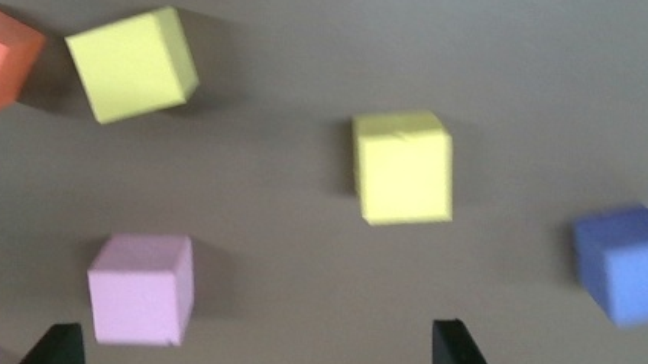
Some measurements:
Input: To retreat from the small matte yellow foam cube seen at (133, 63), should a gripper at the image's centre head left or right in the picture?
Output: Right.
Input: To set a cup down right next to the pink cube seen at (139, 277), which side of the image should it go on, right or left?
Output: Left.
